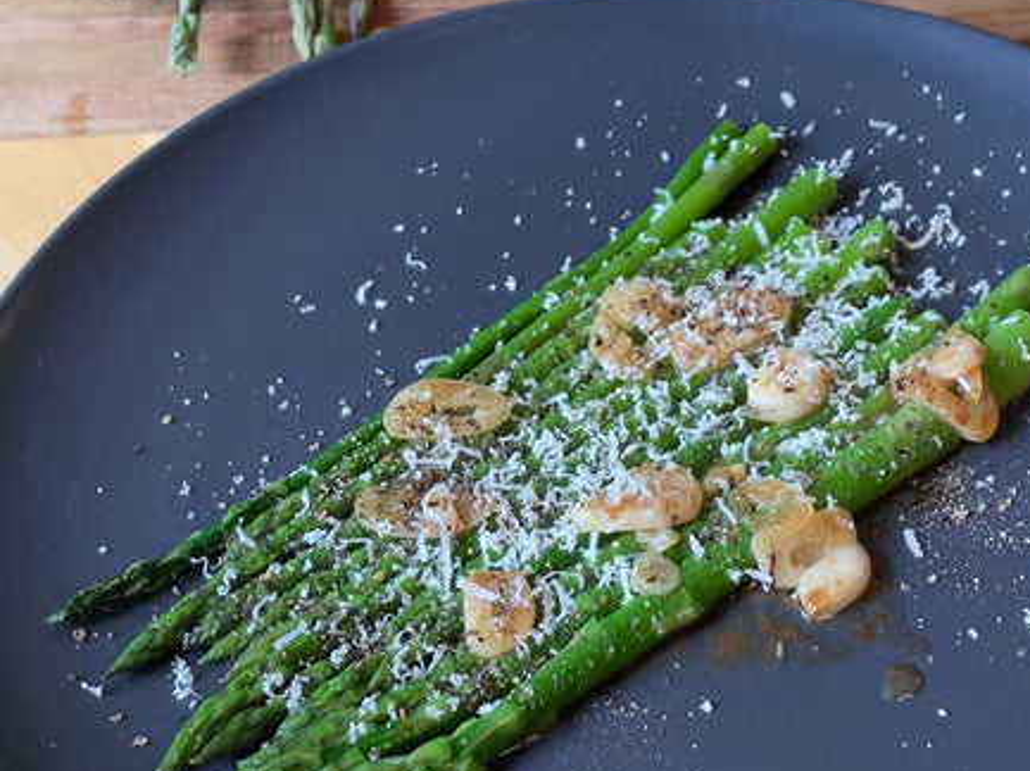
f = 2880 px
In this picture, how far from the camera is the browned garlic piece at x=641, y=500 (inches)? Looks like 20.1 inches.
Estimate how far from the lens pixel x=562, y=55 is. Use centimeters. Maybe 61.7 centimeters.
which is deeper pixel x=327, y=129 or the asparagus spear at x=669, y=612 It's pixel x=327, y=129.
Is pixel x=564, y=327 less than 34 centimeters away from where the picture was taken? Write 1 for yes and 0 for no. 0
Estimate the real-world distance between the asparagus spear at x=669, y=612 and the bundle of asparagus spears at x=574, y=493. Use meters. I get 0.034 meters.
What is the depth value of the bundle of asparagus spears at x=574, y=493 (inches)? Estimated at 20.5 inches.
